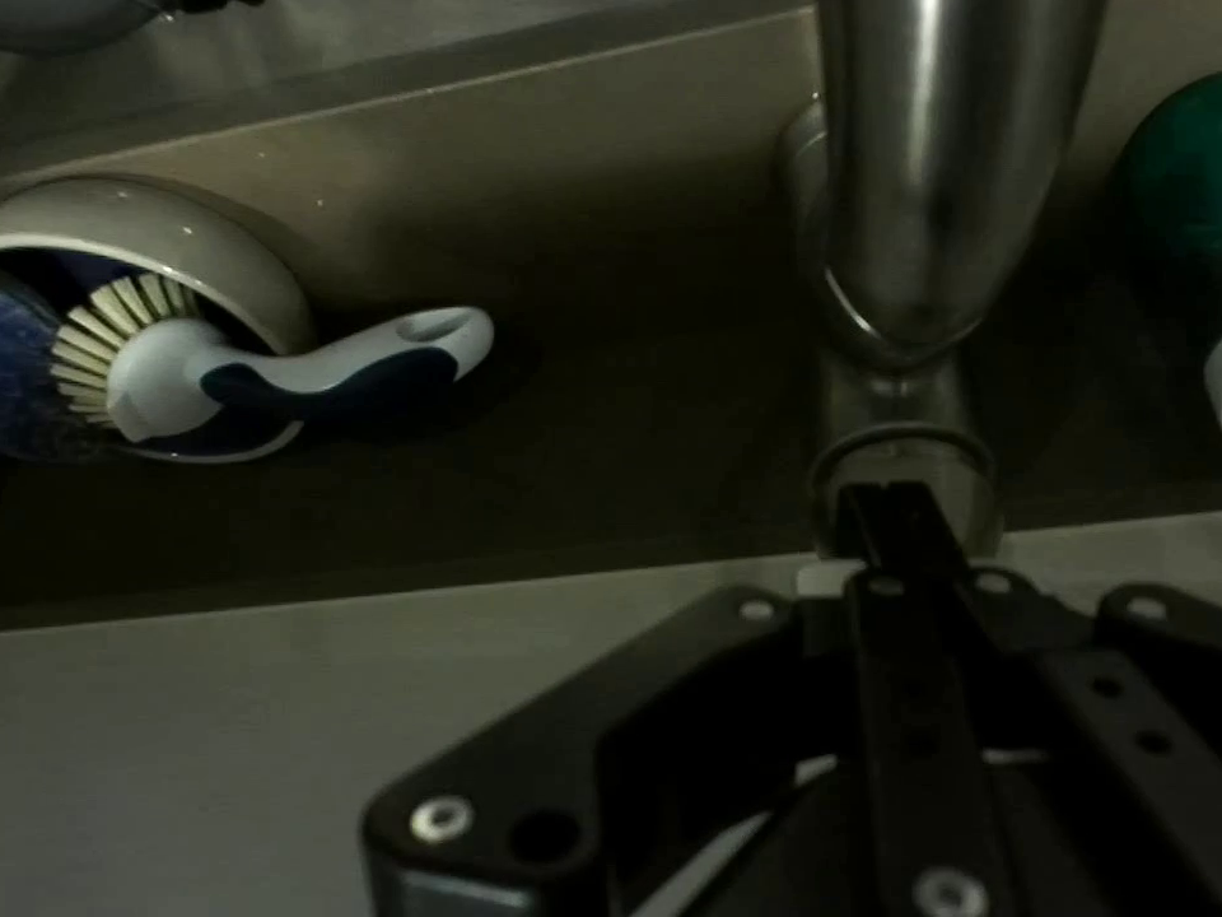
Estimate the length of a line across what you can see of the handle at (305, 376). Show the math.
Actual size ~ 10.6 cm
Opposite edges: (206, 394), (490, 345)
Size in pixels = sqrt((490 - 206)**2 + (394 - 345)**2) = 288 px
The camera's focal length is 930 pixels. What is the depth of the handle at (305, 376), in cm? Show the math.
Distance from the camera = focal length * actual size / size in pixels = 930 * 10.6 / 288 = 34.2 cm
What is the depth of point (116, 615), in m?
0.41
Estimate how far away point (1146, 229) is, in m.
0.32
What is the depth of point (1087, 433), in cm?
34.8
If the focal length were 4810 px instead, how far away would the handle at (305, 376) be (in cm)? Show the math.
Distance from the camera = focal length * actual size / size in pixels = 4810 * 10.6 / 288 = 177.0 cm
